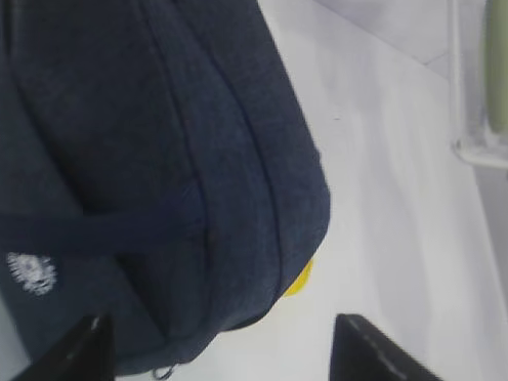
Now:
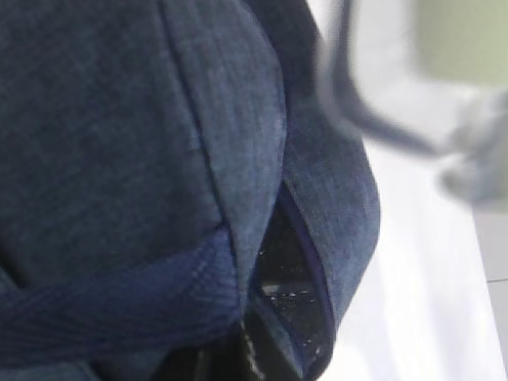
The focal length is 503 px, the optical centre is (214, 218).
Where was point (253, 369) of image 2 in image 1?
on the gripper
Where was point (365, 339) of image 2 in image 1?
hidden
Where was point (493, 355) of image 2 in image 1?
out of view
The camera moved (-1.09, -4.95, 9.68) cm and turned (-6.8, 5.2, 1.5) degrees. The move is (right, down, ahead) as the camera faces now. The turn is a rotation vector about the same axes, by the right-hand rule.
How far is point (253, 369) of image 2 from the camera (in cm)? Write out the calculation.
In image 1: it moves with the camera, so can't triangulate
Depth by eye: about 9.4 cm
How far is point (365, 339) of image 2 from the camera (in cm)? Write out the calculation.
In image 1: hidden, so can't triangulate
Depth by eye: about 43.4 cm
